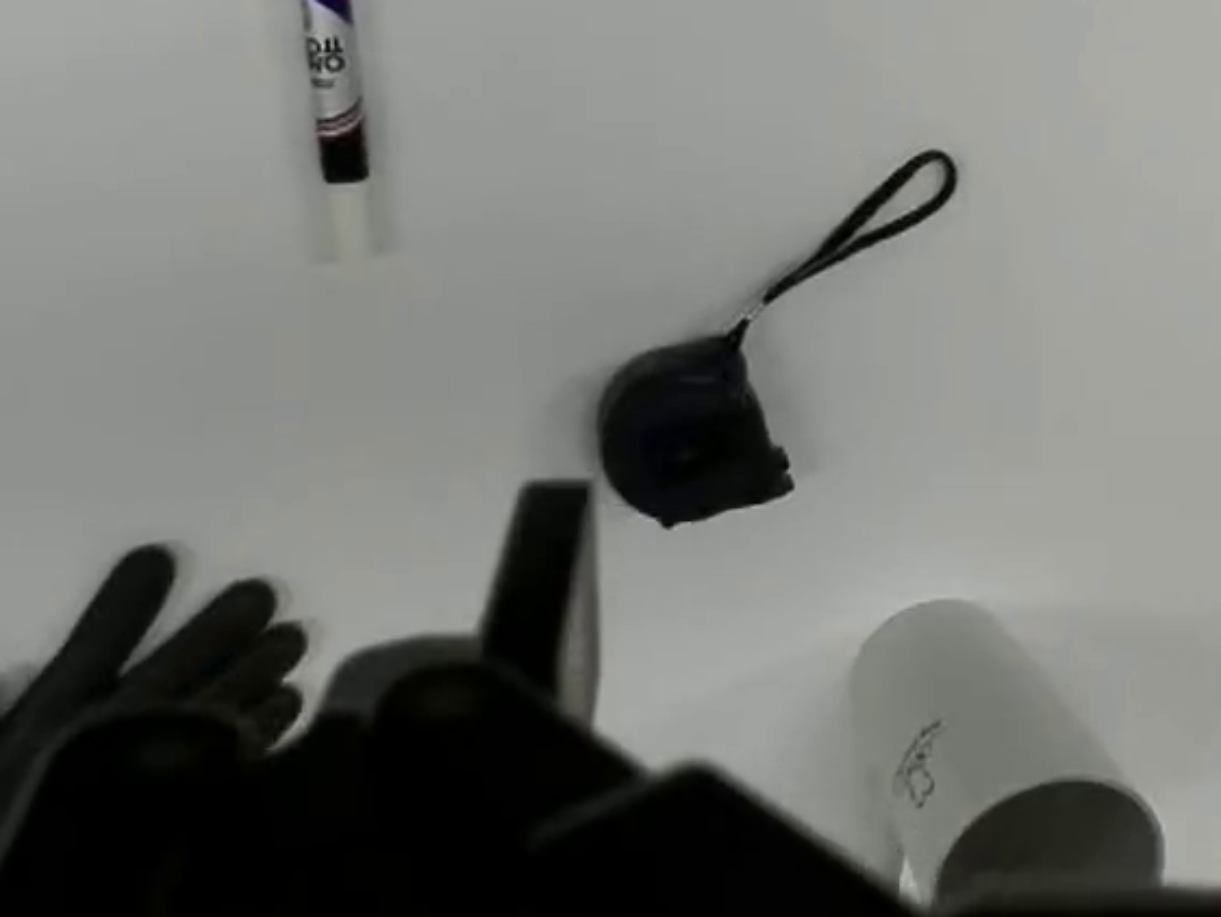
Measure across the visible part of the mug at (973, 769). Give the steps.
Physical size ≈ 8.1 cm
Edges: (875, 807), (1086, 726)
Apparent size = √((1086 − 875)² + (807 − 726)²) = 226 px
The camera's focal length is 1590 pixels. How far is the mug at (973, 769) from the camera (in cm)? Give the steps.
Distance = focal length × physical size ÷ apparent size = 1590 × 8.1 ÷ 226 = 57.0 cm
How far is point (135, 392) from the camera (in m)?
0.547
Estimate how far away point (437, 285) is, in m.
0.554
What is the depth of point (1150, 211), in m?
0.599
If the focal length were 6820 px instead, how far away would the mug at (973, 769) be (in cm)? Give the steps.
Distance = focal length × physical size ÷ apparent size = 6820 × 8.1 ÷ 226 = 244.4 cm
